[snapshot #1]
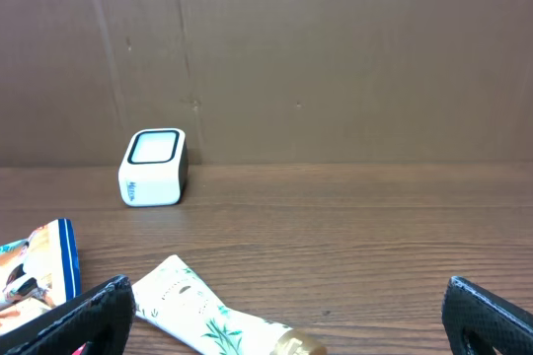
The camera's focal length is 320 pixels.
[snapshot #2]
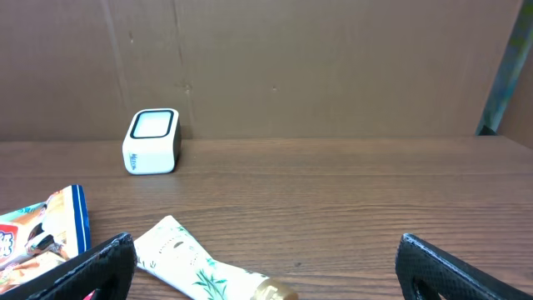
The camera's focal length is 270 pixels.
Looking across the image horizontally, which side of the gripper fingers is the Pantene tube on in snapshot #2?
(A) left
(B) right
(A)
